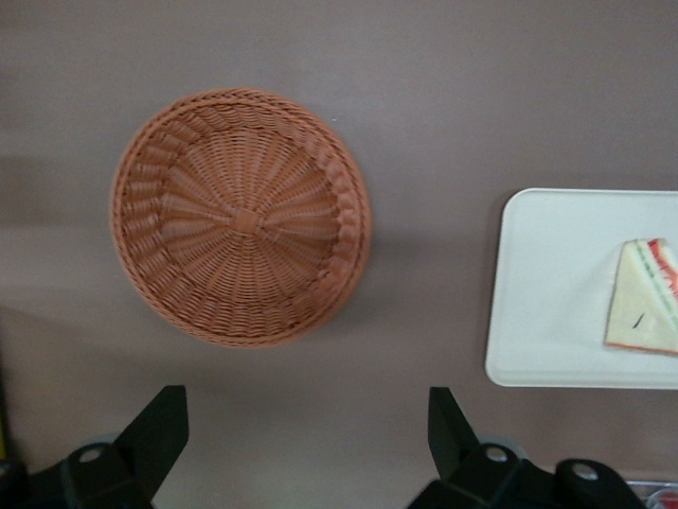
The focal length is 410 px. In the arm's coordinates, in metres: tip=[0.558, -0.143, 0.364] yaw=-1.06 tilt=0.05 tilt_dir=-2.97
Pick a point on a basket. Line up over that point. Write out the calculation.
Basket: at (241, 220)
Going straight down, the gripper lands at: (334, 242)
Gap right in the image ≈ -0.114 m
Gap up in the image ≈ 0.028 m
Image right, in the arm's axes = (cos(yaw), sin(yaw)) = (cos(-1.06), sin(-1.06)) = (0.489, -0.872)
Image up, in the arm's axes = (-sin(yaw), cos(yaw)) = (0.872, 0.489)
Move = gap right × image right + gap up × image up = -0.114 × (0.489, -0.872) + 0.028 × (0.872, 0.489) = (-0.031, 0.113) m
New position = tip + move = (0.558, -0.143) + (-0.031, 0.113) = (0.527, -0.030) m
Length of the move = √((-0.031)² + 0.113²) = 0.117 m
Lined up already (within 0.02 m)? 0.117 ≥ 0.02, so no
